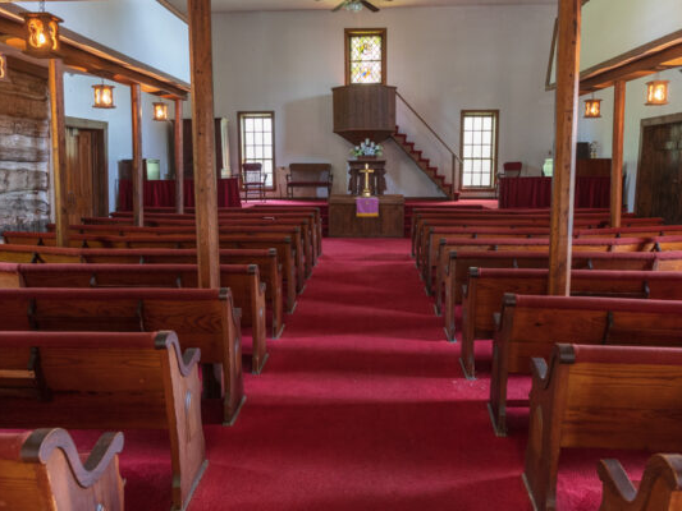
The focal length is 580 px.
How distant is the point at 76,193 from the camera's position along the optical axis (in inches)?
388

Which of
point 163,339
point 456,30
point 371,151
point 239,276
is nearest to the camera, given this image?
point 163,339

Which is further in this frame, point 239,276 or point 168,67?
point 168,67

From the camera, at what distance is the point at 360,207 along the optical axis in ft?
31.6

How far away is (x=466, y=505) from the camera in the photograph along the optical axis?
227 cm

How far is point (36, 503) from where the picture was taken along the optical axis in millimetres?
1328

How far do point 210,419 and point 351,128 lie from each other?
35.1 ft

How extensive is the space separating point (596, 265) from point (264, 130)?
11.4 metres

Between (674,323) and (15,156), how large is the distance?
8173 millimetres

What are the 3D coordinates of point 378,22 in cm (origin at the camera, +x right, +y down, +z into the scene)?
(89, -560, 1395)

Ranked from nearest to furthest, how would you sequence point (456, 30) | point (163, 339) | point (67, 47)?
point (163, 339) → point (67, 47) → point (456, 30)

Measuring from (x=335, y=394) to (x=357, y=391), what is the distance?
132mm

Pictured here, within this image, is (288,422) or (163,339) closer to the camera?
(163,339)

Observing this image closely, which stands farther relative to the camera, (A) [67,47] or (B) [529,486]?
(A) [67,47]

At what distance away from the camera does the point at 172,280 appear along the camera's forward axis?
12.3 ft

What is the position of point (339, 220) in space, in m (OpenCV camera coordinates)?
(-0.02, -0.59, 9.85)

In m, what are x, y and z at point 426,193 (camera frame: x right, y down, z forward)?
(2.13, -1.54, 14.46)

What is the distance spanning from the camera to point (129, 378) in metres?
2.21

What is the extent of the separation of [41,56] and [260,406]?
414cm

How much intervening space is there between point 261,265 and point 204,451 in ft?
6.70

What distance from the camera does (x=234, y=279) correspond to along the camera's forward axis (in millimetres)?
3703

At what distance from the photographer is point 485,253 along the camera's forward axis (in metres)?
4.29

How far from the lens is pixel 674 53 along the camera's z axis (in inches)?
240
